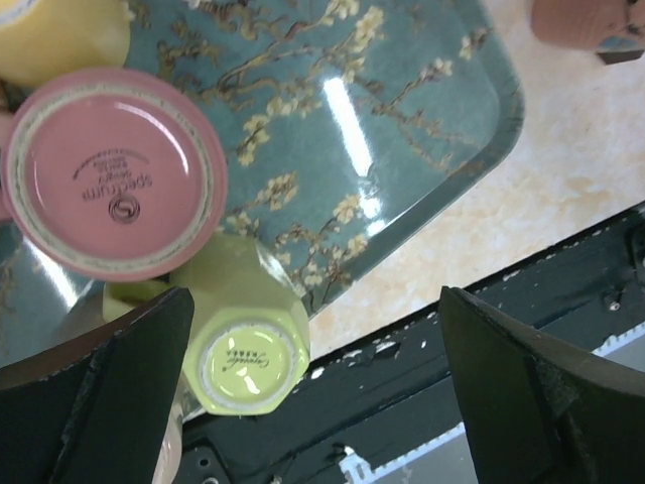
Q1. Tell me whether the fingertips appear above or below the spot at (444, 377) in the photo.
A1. The fingertips appear above the spot at (444, 377) in the photo.

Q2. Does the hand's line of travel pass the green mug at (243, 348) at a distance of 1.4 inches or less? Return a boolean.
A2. false

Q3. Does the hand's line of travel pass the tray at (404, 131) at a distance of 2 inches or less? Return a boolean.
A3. false

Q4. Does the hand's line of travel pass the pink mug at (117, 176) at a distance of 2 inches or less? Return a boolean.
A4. false

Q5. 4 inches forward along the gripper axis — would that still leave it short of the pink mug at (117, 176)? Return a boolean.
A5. false

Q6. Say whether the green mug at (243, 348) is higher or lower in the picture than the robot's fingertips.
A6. The green mug at (243, 348) is lower in the picture.

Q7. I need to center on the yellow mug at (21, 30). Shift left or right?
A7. I'd say left.

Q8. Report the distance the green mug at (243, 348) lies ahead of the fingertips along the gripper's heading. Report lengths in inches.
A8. About 0.5 inches along the axis.

